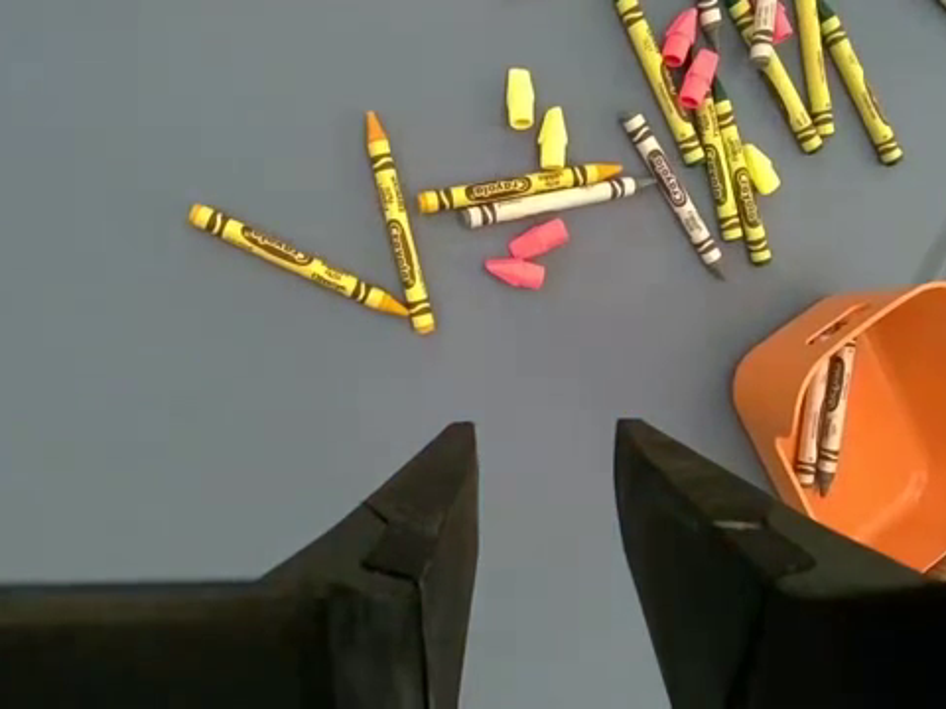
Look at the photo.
sideways move needed to align with the small orange tray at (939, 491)? Reply in plain English.
Answer:
Measured sideways from the fingers, the position of the small orange tray is 23.5 cm right.
With 9 cm more along my pointing direction, would I still be short of the small orange tray? Reply YES or NO.
Answer:
YES.
Should the end effector go left or right so it's aligned with the yellow paper-wrapped crayon at (881, 134)? Reply in plain English.
Answer:
From the hand's current position, the yellow paper-wrapped crayon at (881, 134) is to the right.
